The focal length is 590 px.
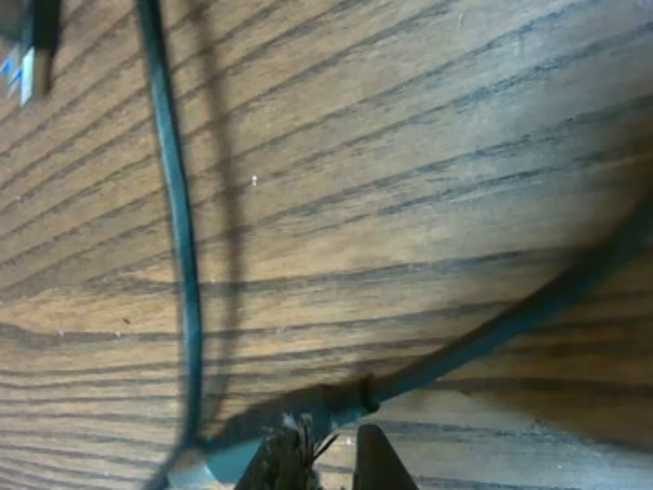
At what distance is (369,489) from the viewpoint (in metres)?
0.070

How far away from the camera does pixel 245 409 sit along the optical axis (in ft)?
0.439

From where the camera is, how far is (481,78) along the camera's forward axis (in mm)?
92

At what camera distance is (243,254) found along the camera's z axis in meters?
0.125

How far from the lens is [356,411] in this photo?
0.386 feet

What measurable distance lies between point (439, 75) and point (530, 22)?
0.016m

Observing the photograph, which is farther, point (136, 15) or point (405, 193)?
point (136, 15)

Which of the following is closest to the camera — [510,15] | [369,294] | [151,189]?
[510,15]

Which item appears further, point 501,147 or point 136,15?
point 136,15

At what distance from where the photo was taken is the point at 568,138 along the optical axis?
0.286ft

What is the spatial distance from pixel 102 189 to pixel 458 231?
0.089m

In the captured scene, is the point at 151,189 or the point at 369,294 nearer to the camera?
the point at 369,294

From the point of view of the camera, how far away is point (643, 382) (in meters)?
0.089

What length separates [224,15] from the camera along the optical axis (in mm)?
115

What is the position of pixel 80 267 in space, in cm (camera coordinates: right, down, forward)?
(-6.4, 0.6, 15.4)

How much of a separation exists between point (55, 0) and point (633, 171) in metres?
0.130

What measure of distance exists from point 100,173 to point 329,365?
2.86 inches

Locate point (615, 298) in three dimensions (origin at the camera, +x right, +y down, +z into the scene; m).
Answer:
(0.044, 0.008, 0.088)

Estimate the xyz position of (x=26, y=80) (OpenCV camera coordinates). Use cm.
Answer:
(-7.6, -4.2, 15.0)

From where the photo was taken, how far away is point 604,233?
0.087 meters

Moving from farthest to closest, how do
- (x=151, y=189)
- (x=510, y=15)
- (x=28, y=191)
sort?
(x=28, y=191), (x=151, y=189), (x=510, y=15)

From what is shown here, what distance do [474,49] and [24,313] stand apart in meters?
0.146
